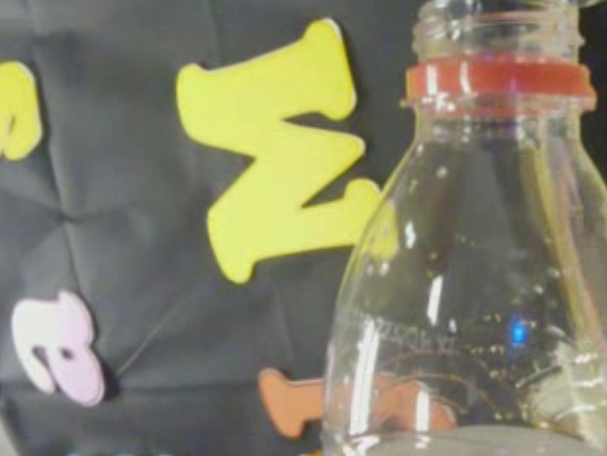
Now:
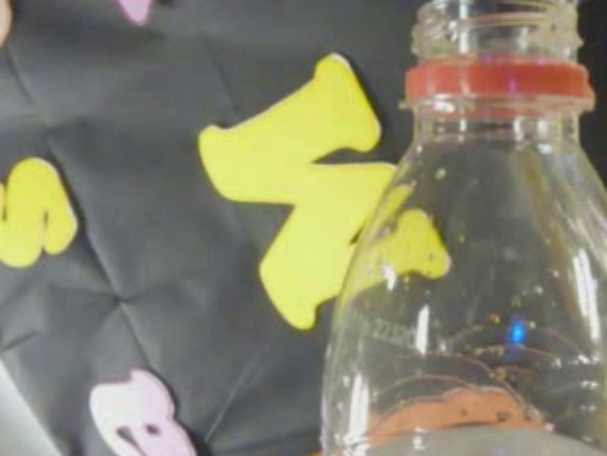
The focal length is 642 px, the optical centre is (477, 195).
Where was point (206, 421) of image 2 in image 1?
[122, 355]
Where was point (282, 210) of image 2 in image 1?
[243, 160]
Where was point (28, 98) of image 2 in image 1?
[24, 4]
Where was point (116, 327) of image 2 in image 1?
[55, 245]
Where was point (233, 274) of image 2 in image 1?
[181, 215]
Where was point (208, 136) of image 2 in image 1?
[188, 74]
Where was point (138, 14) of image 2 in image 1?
out of view
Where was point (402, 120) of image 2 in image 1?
[392, 106]
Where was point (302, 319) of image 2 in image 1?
[238, 273]
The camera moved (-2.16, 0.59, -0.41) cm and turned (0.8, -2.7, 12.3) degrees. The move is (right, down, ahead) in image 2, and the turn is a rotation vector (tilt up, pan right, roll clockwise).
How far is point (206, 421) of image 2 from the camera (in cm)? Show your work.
In image 1: (122, 355)
Lens distortion: too large to triangulate
Depth ≈ 99.3 cm
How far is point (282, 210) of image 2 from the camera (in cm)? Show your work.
In image 1: (243, 160)
Lens distortion: too large to triangulate
Depth ≈ 89.2 cm
